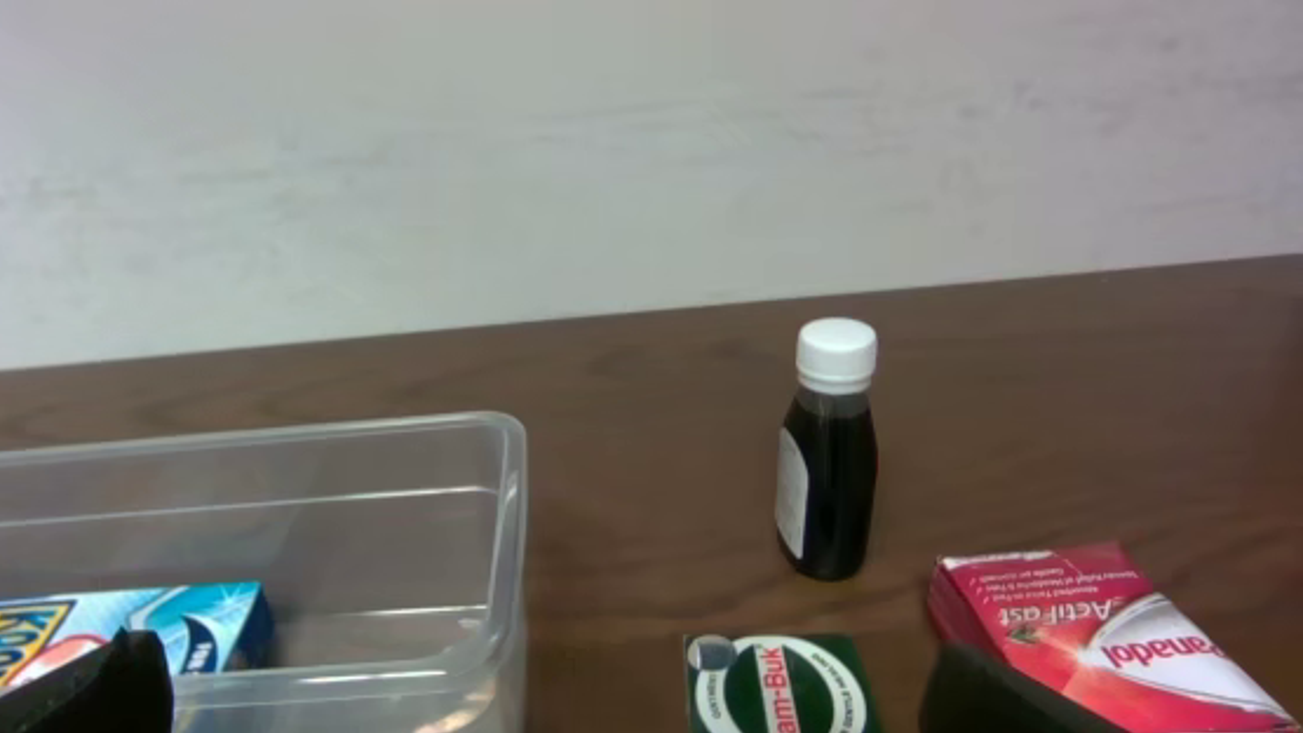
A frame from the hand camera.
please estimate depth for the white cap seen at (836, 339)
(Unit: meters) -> 0.289 m
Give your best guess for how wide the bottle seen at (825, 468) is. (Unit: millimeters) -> 38 mm
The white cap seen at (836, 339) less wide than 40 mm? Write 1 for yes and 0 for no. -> 1
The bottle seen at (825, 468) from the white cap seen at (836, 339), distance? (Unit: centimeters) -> 5.5 cm
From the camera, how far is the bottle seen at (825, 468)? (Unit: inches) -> 12.2 in
